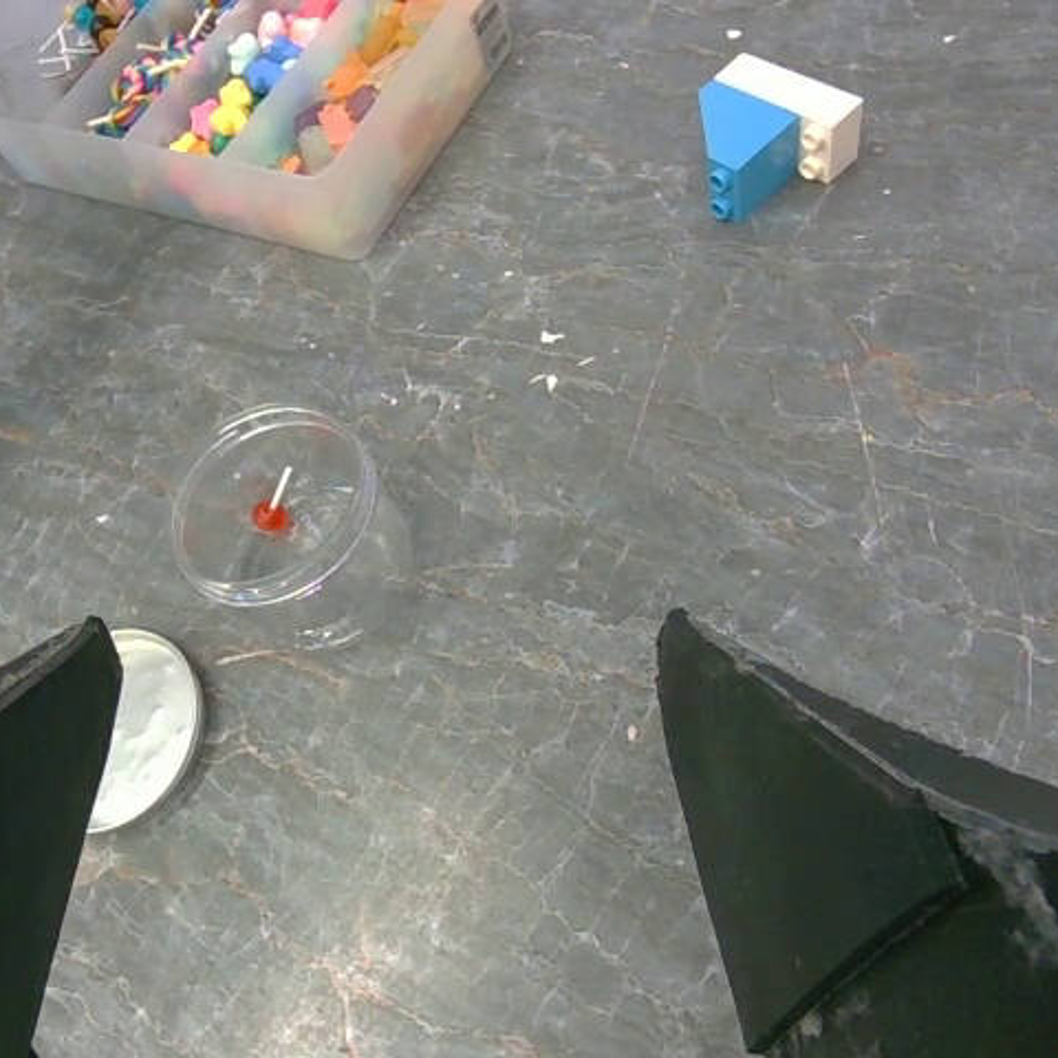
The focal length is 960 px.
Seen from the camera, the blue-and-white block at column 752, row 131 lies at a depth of 403mm.
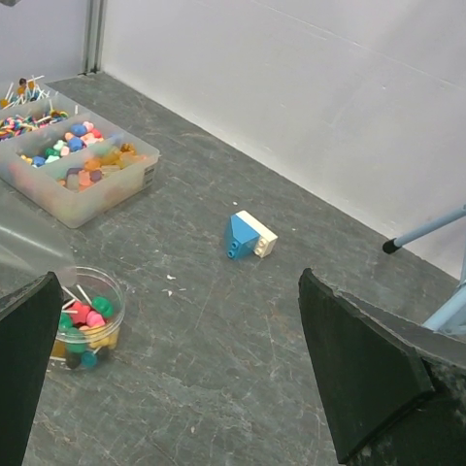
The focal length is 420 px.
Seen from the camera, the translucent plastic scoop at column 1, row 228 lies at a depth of 325mm.
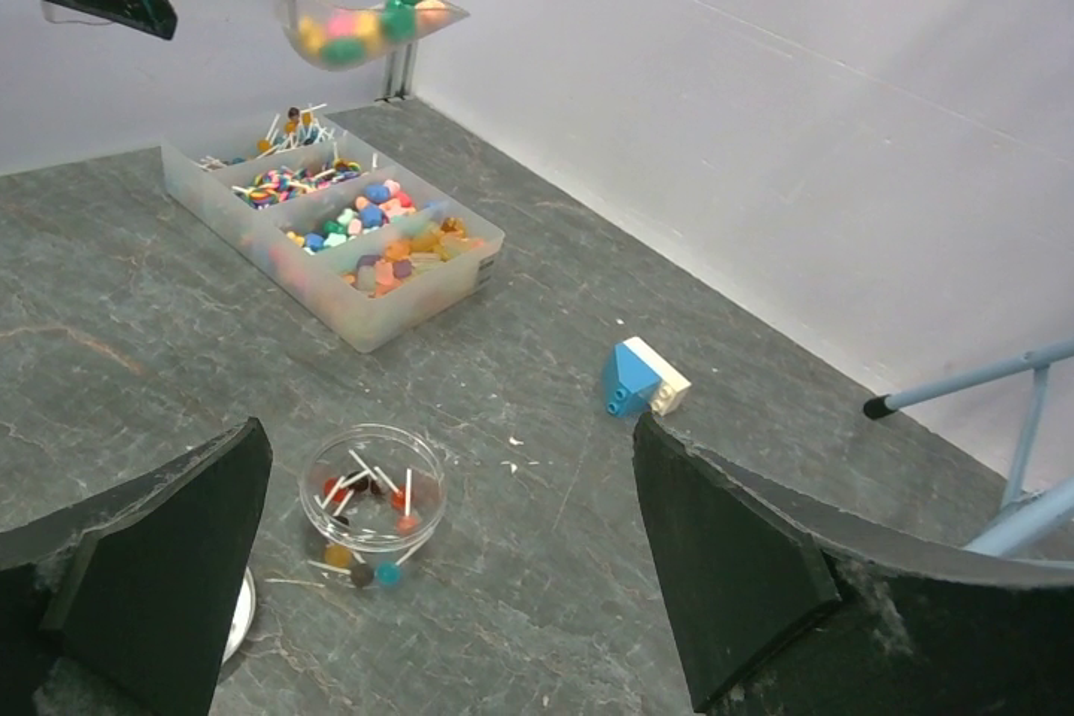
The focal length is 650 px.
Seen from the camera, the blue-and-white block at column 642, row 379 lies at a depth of 518mm.
